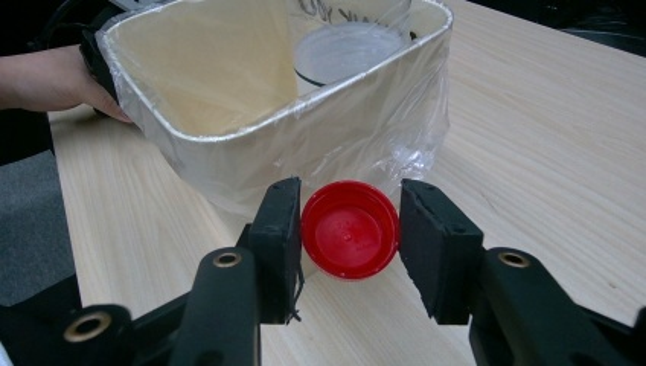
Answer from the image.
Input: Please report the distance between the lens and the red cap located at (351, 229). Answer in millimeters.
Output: 100 millimeters
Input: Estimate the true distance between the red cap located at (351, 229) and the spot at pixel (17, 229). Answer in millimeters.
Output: 1431 millimeters
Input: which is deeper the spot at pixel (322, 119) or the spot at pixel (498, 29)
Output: The spot at pixel (498, 29)
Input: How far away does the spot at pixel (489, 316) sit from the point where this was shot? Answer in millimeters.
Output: 69 millimeters
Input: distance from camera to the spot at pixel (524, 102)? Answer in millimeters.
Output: 342 millimeters
